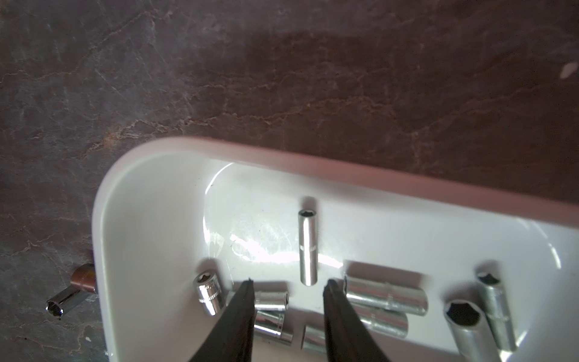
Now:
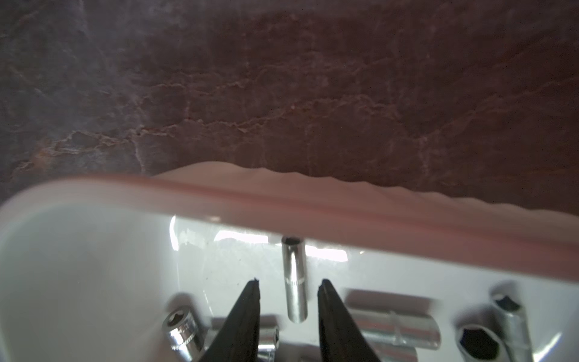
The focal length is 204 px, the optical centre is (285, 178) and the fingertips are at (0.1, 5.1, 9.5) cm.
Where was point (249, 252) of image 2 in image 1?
[267, 224]
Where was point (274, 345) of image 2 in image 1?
[284, 306]
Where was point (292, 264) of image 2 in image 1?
[303, 233]
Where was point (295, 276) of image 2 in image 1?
[308, 245]
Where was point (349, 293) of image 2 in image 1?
[351, 265]
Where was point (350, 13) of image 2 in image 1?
[356, 32]
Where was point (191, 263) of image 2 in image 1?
[220, 232]
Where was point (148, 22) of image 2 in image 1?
[201, 38]
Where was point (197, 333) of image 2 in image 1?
[220, 293]
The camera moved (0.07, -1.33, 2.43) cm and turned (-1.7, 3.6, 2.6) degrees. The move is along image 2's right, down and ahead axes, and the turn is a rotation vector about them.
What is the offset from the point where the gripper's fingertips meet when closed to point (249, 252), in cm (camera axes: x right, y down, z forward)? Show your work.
In image 1: (267, 224)
Lens distortion: small
With the camera's turn undone = (267, 224) rotated by (1.7, -3.6, -2.6) degrees = (256, 219)
Disparity in y = 219 − 252 = -33 px
Pixels from centre = 219 − 178 = 41 px
Depth = (focal length × move down − pixels from centre × move ahead) ÷ disparity = (204 × (-1.33) − 41 × 2.43) ÷ (-33) = (-271.32 − 99.63) ÷ (-33) = -370.95 ÷ (-33) = 11.2 cm
Right of the camera ≈ -2.0 cm
Down from the camera ≈ 3.8 cm
From the fingertips = (right, down, depth) − fingertips = (-2.0, 3.8, 11.2) − (0.1, 5.1, 9.5) = (-2.1, -1.3, 1.7) cm
If I closed now, would that point be between the fingertips? no
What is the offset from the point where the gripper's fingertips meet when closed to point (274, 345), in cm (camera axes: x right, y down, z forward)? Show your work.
In image 1: (284, 306)
Lens distortion: small
With the camera's turn undone = (284, 306) rotated by (1.7, -3.6, -2.6) degrees = (277, 298)
Disparity in y = 298 − 345 = -47 px
Pixels from centre = 298 − 178 = 120 px
Depth = (focal length × move down − pixels from centre × move ahead) ÷ disparity = (204 × (-1.33) − 120 × 2.43) ÷ (-47) = (-271.32 − 291.6) ÷ (-47) = -562.92 ÷ (-47) = 12.0 cm
Right of the camera ≈ -0.7 cm
Down from the camera ≈ 9.2 cm
From the fingertips = (right, down, depth) − fingertips = (-0.7, 9.2, 12.0) − (0.1, 5.1, 9.5) = (-0.8, 4.1, 2.5) cm
If I closed now, would that point be between the fingertips? no
